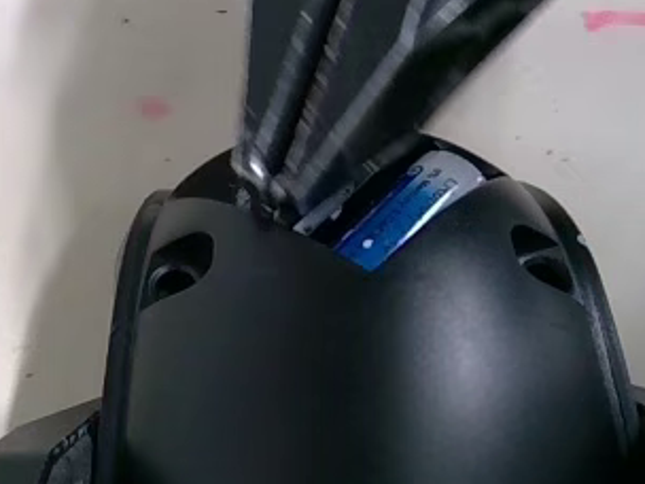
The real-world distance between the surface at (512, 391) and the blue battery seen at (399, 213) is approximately 0.9in.
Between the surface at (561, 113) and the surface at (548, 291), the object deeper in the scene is the surface at (561, 113).
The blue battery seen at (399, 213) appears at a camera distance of 3.7in.
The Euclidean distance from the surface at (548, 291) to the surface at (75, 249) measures 2.8in.
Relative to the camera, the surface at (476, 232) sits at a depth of 3.7in.
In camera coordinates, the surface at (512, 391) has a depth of 3.3in.
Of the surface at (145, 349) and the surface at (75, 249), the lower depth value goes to the surface at (145, 349).
